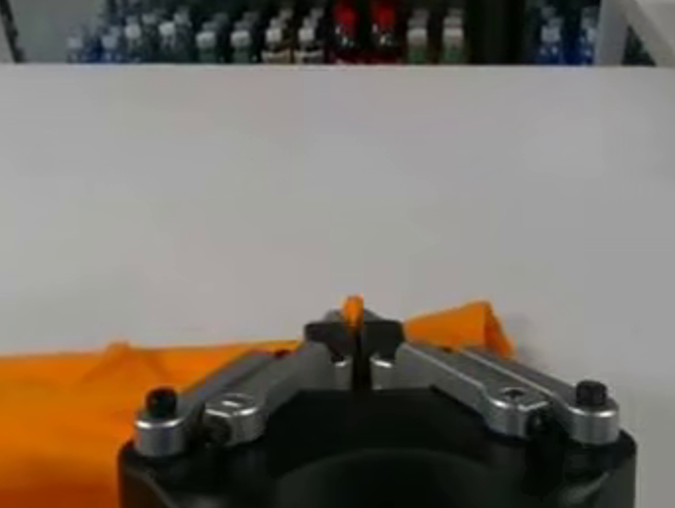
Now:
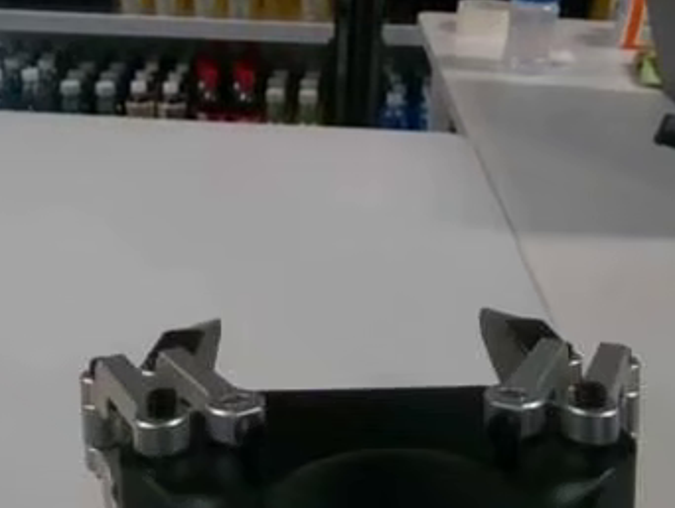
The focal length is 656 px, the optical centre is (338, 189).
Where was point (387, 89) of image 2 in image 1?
[542, 24]
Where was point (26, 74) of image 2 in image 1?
[163, 28]
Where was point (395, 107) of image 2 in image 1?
[551, 44]
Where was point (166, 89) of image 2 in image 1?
[302, 37]
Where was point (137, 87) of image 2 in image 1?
[272, 36]
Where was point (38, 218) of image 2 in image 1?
[196, 183]
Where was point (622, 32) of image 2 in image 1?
out of view
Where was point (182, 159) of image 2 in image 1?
[347, 110]
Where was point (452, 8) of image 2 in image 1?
out of view
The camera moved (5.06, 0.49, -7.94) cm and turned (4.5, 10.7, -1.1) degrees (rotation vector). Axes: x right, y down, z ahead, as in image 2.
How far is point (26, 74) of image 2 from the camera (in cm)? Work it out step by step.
Match in image 1: (163, 28)
Lens distortion: small
Without the rotation = (163, 28) rotated by (-4.5, -10.7, 1.1) degrees = (30, 68)
Shift in y = 68 − 74 = -6 px, too small to triangulate
Depth by eye ≈ 134.0 cm
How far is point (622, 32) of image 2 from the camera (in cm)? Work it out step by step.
Match in image 1: out of view, so can't triangulate
Depth by eye ≈ 98.4 cm
